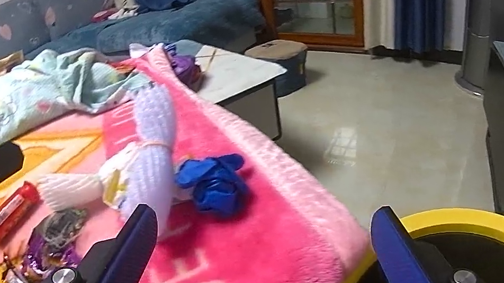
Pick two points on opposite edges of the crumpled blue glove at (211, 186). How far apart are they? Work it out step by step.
Real size ≈ 5.6 cm
Edges: (208, 157), (216, 218)
Apparent size = √((216 − 208)² + (218 − 157)²) = 62 px
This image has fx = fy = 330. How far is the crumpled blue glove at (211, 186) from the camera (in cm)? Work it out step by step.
Distance = focal length × real size ÷ apparent size = 330 × 5.6 ÷ 62 = 29.8 cm
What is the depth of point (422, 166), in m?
1.156
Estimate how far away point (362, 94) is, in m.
1.712
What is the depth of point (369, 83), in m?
1.826
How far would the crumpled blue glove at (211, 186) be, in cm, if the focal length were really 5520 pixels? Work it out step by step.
Distance = focal length × real size ÷ apparent size = 5520 × 5.6 ÷ 62 = 498.6 cm
